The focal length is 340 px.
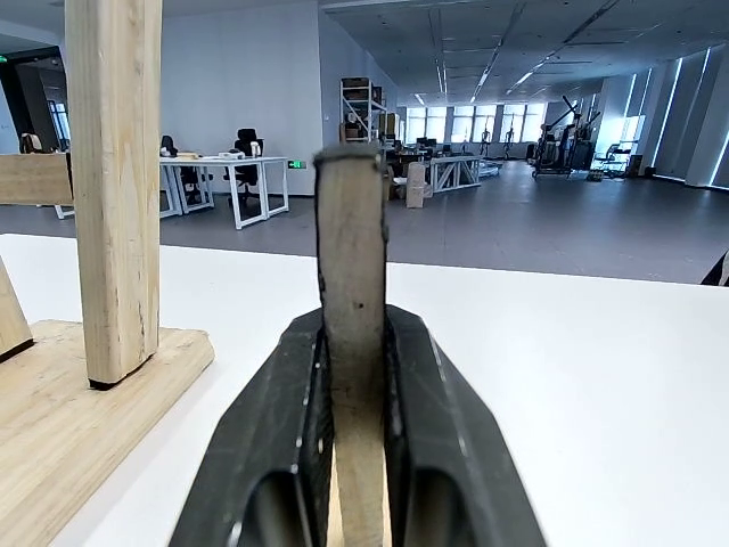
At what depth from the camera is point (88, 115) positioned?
13.7 centimetres

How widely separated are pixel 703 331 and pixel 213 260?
19.00 inches

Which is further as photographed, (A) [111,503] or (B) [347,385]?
(A) [111,503]

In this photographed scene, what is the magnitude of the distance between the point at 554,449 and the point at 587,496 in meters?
0.025

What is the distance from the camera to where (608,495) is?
0.500 ft

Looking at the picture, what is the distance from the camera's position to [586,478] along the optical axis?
16.0cm

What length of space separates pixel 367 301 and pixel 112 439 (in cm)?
16.0

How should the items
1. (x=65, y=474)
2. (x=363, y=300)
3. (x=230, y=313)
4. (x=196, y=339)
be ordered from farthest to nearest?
(x=230, y=313) > (x=196, y=339) > (x=65, y=474) > (x=363, y=300)

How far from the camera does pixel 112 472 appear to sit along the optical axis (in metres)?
0.160

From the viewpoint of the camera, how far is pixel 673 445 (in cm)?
17.6

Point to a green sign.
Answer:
(297, 164)

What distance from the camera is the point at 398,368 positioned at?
6.6 centimetres

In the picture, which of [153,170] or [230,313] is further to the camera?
[230,313]

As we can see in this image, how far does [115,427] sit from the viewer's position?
6.38 inches

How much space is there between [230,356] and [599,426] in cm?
23.0

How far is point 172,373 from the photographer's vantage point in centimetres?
20.1

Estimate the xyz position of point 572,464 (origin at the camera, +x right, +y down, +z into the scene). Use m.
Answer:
(0.102, 0.081, 0.167)

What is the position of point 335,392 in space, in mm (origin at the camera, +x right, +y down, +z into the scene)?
(-5, 22, 78)
